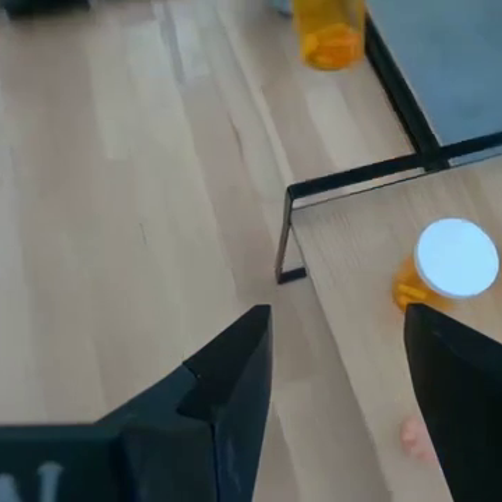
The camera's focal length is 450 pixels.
Q: If your gaze crosses the photo side to side and lands on the translucent orange medicine bottle at pixel [328, 20] later than the white cap at pixel [455, 251], which edge is it heading toward, right or left?
A. right B. left
A: B.
Q: Swinging the camera left or right: which one points it more at the translucent orange medicine bottle at pixel [328, 20]?
A. left B. right
A: B.
Q: Taking image rows numbered from the top, is the row of the white cap at pixel [455, 251] minus the row of the translucent orange medicine bottle at pixel [328, 20] positive or negative?
A. positive B. negative
A: A.
Q: Turn the image a quarter turn anticlockwise: which of the white cap at pixel [455, 251] or the translucent orange medicine bottle at pixel [328, 20] is then nearer the right-hand edge?
A. the translucent orange medicine bottle B. the white cap
A: B.
